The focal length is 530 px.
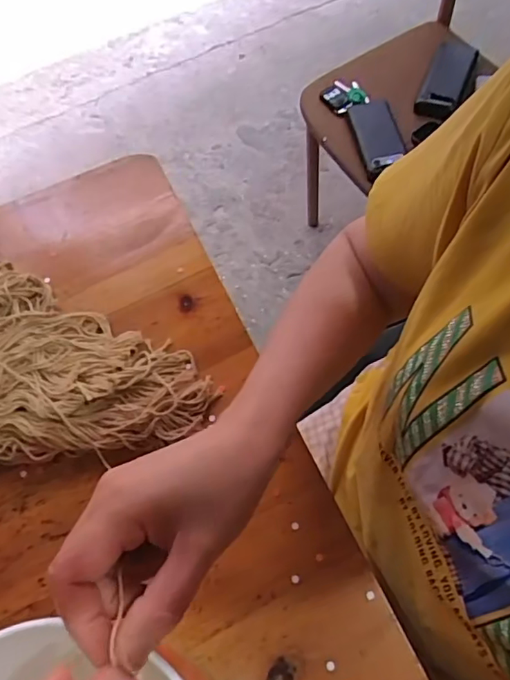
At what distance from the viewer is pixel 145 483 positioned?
0.247 meters

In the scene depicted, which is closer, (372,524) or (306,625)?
(306,625)

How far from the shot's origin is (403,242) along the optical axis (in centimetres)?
34.3

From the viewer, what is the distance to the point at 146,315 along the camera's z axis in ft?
1.509

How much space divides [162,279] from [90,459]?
0.168 metres

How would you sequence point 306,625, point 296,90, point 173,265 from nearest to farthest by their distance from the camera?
point 306,625 < point 173,265 < point 296,90

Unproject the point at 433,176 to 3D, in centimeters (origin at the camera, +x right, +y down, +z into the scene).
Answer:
(10.6, -9.7, 31.4)

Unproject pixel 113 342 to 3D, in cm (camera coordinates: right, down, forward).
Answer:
(-11.8, 0.2, 44.0)

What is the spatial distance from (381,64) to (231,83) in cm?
70.4

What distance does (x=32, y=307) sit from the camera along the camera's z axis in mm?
456

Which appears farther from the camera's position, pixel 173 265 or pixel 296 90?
pixel 296 90

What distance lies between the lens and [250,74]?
61.82 inches

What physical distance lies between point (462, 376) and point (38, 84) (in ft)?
5.469

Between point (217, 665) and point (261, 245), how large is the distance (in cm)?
104.8

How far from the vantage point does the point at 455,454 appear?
0.286 meters

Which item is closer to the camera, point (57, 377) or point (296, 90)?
point (57, 377)

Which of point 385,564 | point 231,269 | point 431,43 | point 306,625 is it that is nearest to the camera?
point 306,625

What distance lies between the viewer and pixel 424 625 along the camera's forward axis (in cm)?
36.1

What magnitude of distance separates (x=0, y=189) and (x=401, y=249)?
138.5 cm

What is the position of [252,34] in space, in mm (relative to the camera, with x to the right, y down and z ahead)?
(-7, -926, 1604)

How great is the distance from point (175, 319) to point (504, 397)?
28.3 centimetres

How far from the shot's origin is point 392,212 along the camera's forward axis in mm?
359

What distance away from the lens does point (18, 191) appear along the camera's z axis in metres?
1.449
